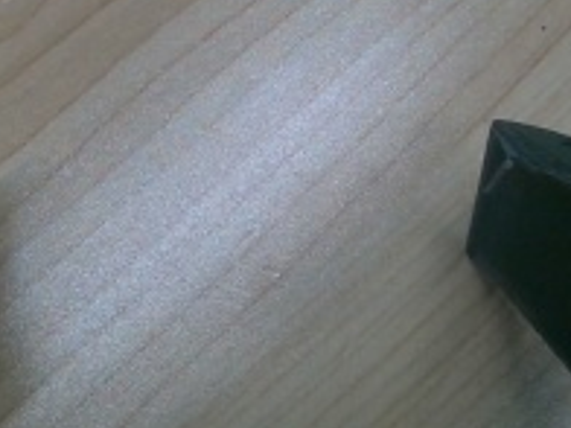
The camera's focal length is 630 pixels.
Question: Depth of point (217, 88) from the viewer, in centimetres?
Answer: 11.5 cm.

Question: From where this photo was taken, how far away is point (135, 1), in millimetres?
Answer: The depth is 119 mm.

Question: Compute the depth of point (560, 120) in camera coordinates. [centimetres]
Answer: Somewhere near 12.5 cm.

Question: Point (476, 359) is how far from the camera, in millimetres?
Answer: It's about 106 mm away.

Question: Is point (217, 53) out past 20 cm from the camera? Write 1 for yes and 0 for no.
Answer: 0

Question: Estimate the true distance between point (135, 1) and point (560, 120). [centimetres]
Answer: My estimate is 8.4 cm.

